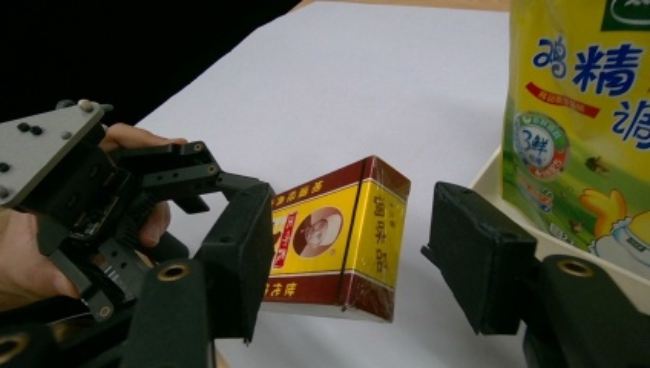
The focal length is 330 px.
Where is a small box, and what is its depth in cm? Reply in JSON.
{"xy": [339, 215], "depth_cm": 13.4}
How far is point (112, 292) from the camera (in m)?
0.177
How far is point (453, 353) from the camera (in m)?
0.219
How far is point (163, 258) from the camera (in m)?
0.253
